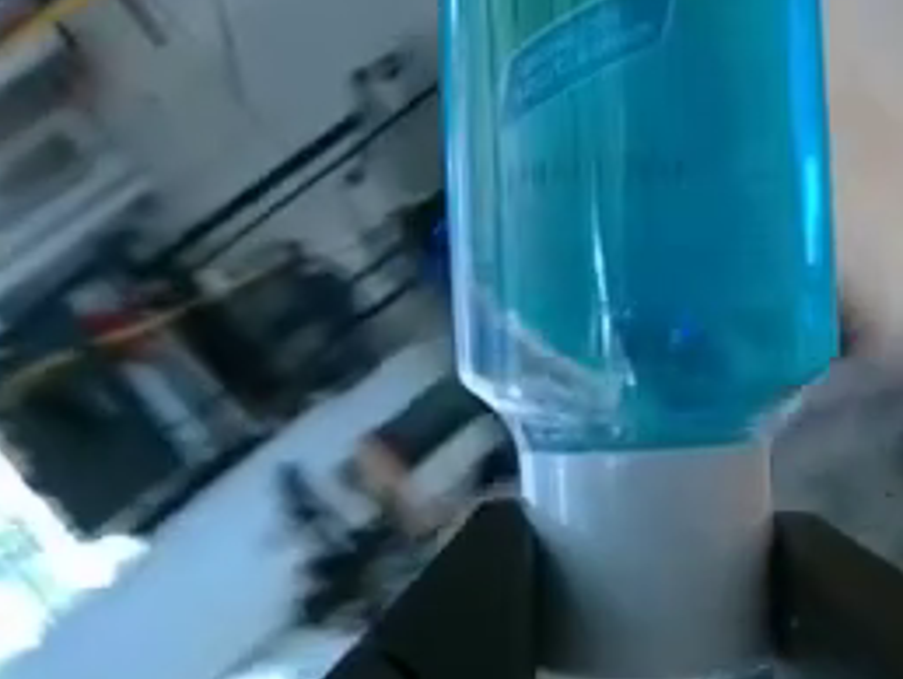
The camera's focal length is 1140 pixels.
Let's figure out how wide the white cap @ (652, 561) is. 0.7 in, roughly.
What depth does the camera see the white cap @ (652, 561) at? Approximately 3.5 in.
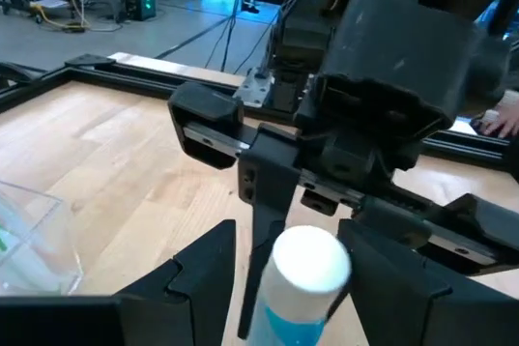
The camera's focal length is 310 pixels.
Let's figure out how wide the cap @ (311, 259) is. 0.7 in, roughly.
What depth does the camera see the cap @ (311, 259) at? Approximately 3.3 in.
